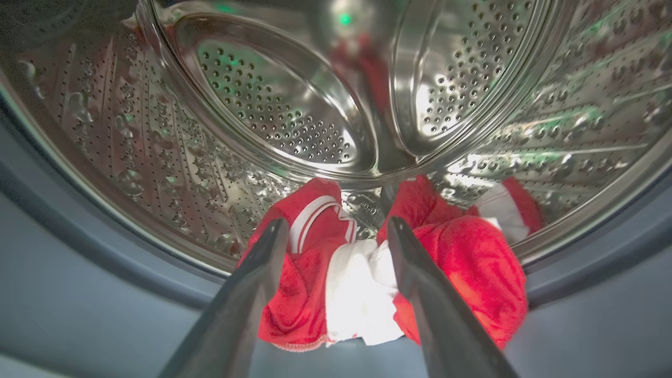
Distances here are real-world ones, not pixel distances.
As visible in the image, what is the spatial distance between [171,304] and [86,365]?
5.1 cm

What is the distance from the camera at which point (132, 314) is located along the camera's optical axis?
0.156m

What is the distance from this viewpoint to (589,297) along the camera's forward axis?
4.05 inches

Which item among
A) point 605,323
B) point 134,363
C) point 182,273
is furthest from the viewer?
point 182,273

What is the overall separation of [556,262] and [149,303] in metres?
0.235

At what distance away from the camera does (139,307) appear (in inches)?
6.32

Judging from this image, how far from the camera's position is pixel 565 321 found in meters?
0.109

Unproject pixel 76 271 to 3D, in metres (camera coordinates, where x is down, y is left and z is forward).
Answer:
(0.040, 0.154, 0.144)

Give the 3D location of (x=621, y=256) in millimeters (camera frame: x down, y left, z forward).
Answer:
(20, -112, 95)

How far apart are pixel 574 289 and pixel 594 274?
0.034 feet

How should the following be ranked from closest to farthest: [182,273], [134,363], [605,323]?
[605,323] → [134,363] → [182,273]

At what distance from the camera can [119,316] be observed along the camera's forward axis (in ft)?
0.495

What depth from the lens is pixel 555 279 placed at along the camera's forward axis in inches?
4.55

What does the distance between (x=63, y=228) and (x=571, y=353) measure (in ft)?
0.905

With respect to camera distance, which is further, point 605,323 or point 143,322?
point 143,322

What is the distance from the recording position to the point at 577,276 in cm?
10.8

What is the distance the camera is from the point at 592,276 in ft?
0.338

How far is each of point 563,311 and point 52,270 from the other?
0.261 meters

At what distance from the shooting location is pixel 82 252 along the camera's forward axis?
151mm

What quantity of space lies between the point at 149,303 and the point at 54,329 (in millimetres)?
47

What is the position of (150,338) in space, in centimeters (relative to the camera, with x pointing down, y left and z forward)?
(8.4, 11.6, 15.5)
